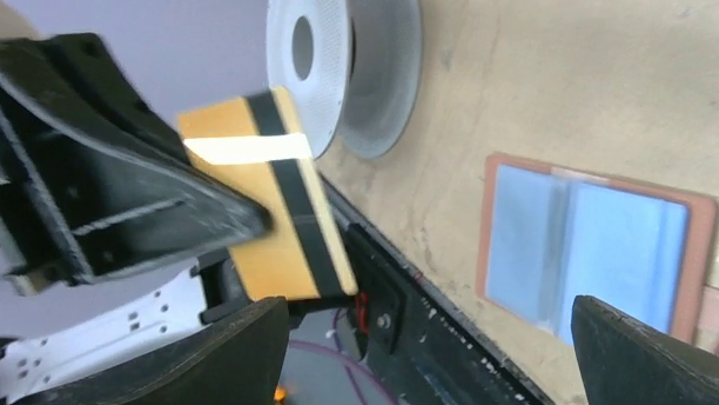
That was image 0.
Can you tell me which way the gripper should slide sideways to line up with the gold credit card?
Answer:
left
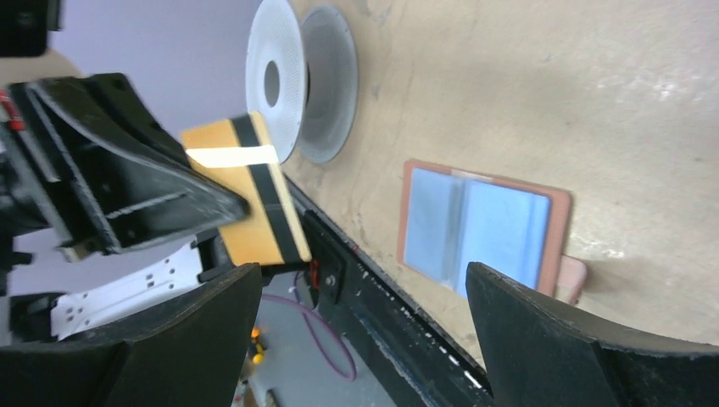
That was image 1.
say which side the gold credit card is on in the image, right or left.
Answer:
left
